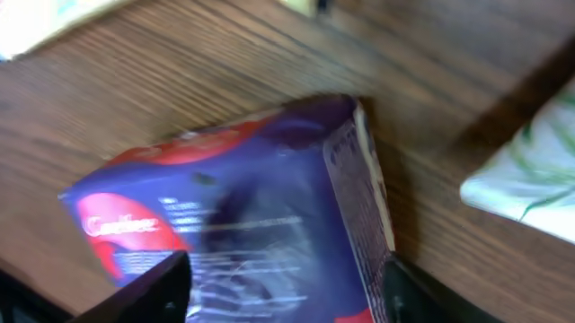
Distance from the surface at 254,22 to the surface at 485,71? 9 centimetres.
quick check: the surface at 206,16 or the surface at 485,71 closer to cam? The surface at 485,71.
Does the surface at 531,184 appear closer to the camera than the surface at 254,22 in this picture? Yes.
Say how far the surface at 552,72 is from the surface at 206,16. 14 centimetres.
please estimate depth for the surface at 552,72 10 centimetres.
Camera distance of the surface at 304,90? 13 centimetres.
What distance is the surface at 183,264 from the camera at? 9 centimetres.
